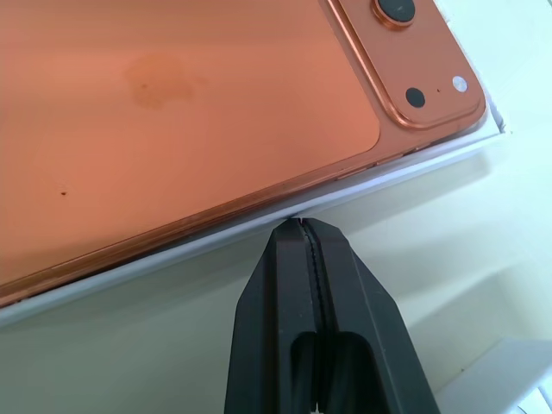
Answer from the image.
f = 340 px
Seen from the camera, of the spot at (464, 101) and the spot at (301, 242) the further one is the spot at (464, 101).
From the viewpoint of this photo, the spot at (336, 249) is 74 millimetres away.
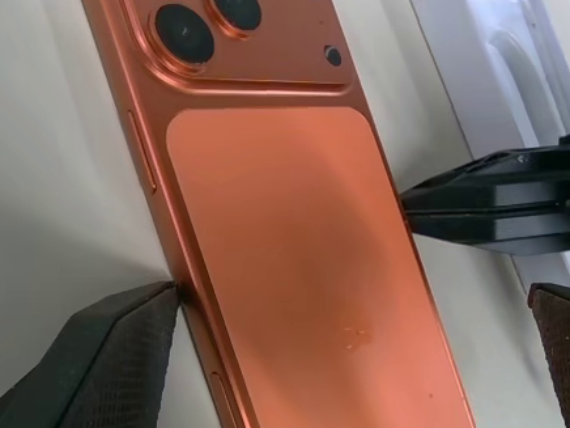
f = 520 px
Seen from the camera, of the spot at (122, 381) and the spot at (428, 49) the further one is the spot at (428, 49).
From the viewpoint of this photo, the spot at (256, 49) is 124 millimetres away.
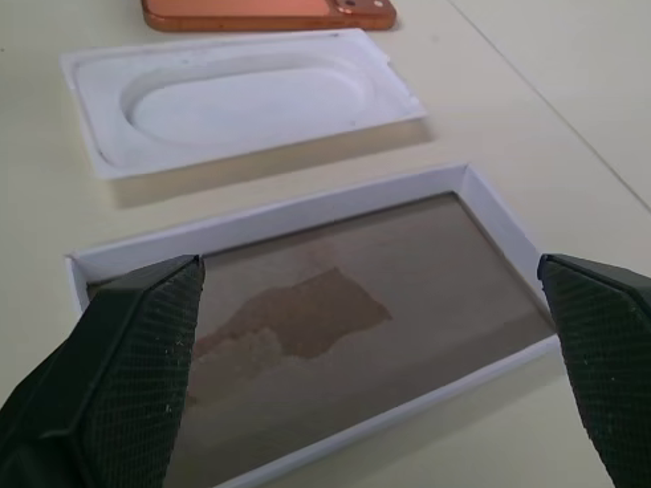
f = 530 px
Seen from the camera, of the spot at (409, 206) and the spot at (470, 312) the further one is the spot at (409, 206).
From the viewpoint of this photo, the spot at (325, 462) is 161 millimetres away.
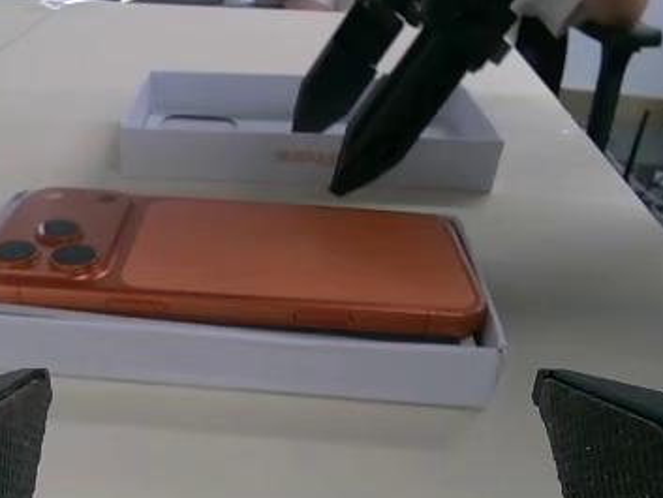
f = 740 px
Seen from the camera, of the spot at (59, 307) and the spot at (205, 192) the further one is the spot at (205, 192).
From the viewpoint of this photo, the spot at (361, 72) is 347 millimetres away.
